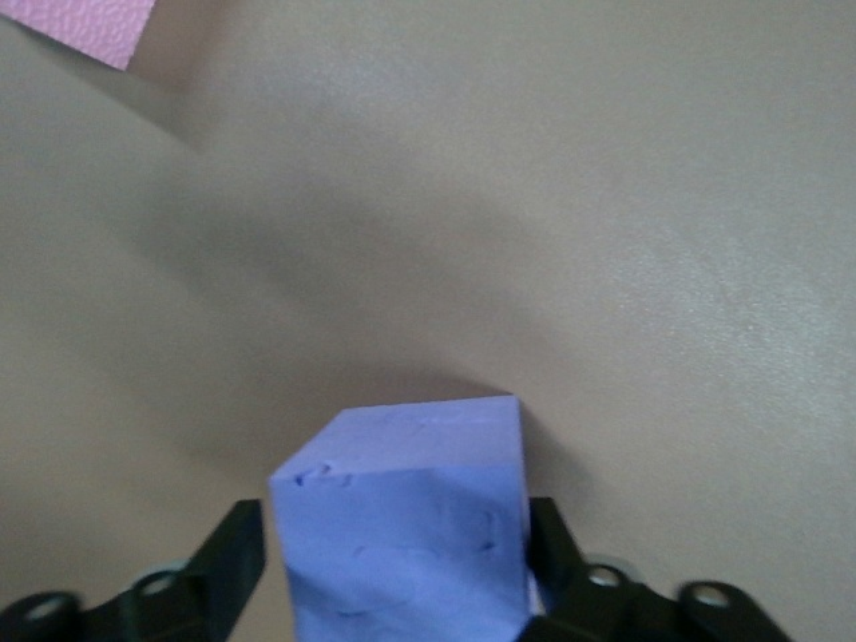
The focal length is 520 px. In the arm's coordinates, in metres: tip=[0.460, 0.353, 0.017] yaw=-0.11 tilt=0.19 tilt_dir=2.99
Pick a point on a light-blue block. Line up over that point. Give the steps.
Light-blue block: at (403, 515)
Going straight down, the gripper lands at: (397, 511)
Error right in the image ≈ 0.013 m
Error up in the image ≈ 0.021 m
Image right, in the arm's axes = (cos(yaw), sin(yaw)) = (cos(-0.11), sin(-0.11)) = (0.994, -0.110)
Image up, in the arm's axes = (-sin(yaw), cos(yaw)) = (0.110, 0.994)
Move = error right × image right + error up × image up = 0.013 × (0.994, -0.110) + 0.021 × (0.110, 0.994) = (0.015, 0.019) m
Target = tip + move = (0.460, 0.353) + (0.015, 0.019) = (0.475, 0.372) m
Distance to move = √(0.015² + 0.019²) = 0.024 m
Lined up to begin with (within 0.02 m)? 0.024 ≥ 0.02, so no
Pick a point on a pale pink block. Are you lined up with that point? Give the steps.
Pale pink block: at (102, 27)
Going straight down, the gripper lands at: (397, 511)
Error right in the image ≈ -0.096 m
Error up in the image ≈ 0.156 m
Image right, in the arm's axes = (cos(yaw), sin(yaw)) = (cos(-0.11), sin(-0.11)) = (0.994, -0.110)
Image up, in the arm's axes = (-sin(yaw), cos(yaw)) = (0.110, 0.994)
Move = error right × image right + error up × image up = -0.096 × (0.994, -0.110) + 0.156 × (0.110, 0.994) = (-0.078, 0.166) m
Target = tip + move = (0.460, 0.353) + (-0.078, 0.166) = (0.382, 0.519) m
Distance to move = √((-0.078)² + 0.166²) = 0.183 m
Lined up (within 0.02 m)? 0.183 ≥ 0.02, so no
